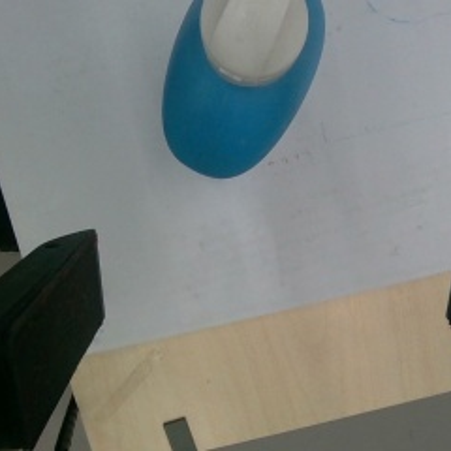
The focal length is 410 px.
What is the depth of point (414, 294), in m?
0.329
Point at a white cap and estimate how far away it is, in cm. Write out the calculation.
Pixel: (254, 31)
Opposite edges: (203, 43), (303, 43)
Apparent size = 303 - 203 = 100 px
Real size ≈ 3.0 cm
Depth = focal length * real size / apparent size = 410 * 3.0 / 100 = 12.3 cm
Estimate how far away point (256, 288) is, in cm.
32.6
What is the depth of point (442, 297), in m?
0.330
